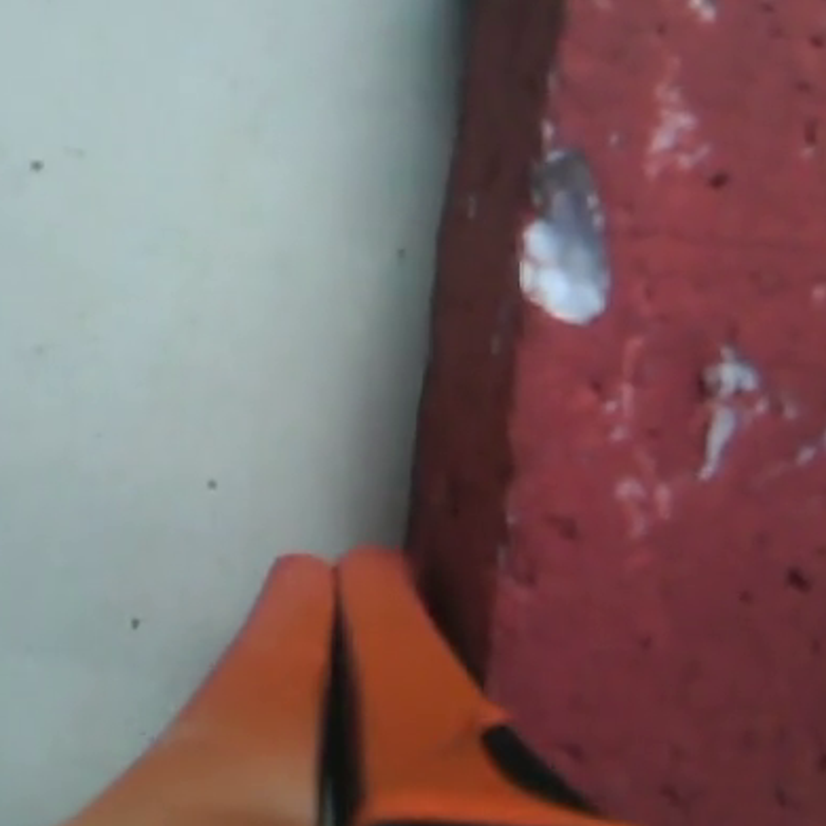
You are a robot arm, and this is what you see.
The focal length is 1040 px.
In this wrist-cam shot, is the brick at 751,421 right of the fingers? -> yes
